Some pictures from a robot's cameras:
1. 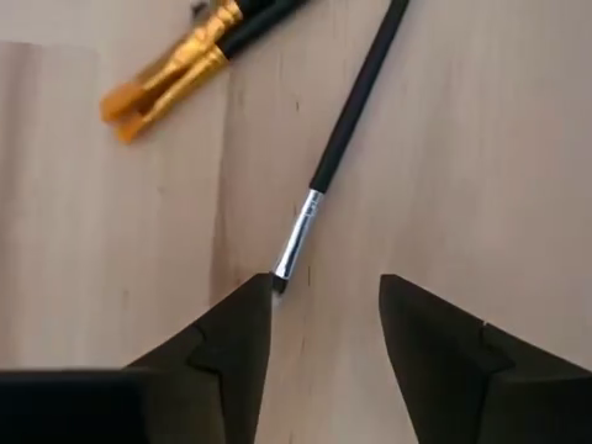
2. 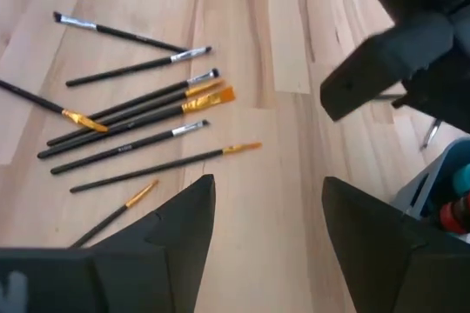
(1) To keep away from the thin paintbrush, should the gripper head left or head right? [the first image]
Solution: left
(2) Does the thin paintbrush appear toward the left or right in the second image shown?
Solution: left
